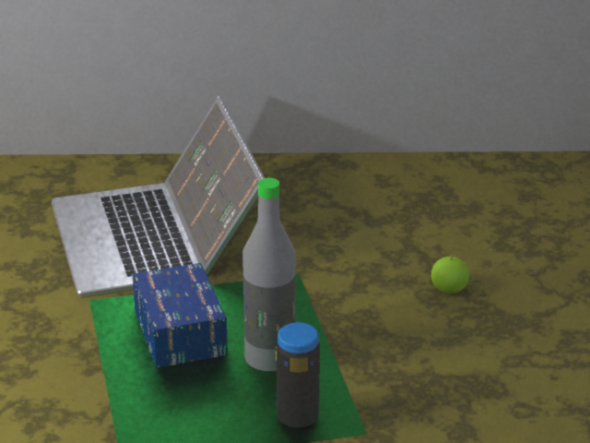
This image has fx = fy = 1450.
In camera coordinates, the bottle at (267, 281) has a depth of 6.8 ft.
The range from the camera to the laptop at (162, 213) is 8.3 ft.
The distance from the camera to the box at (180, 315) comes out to 7.1 ft.
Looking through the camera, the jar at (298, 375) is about 6.5 ft away.
